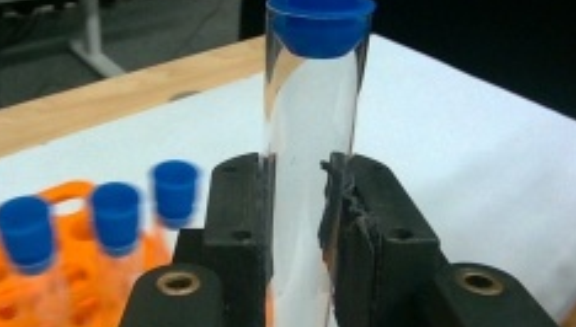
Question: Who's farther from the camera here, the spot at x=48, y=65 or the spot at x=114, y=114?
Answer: spot at x=48, y=65

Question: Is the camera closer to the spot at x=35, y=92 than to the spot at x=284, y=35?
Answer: No

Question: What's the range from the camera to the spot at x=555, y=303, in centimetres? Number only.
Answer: 31.7

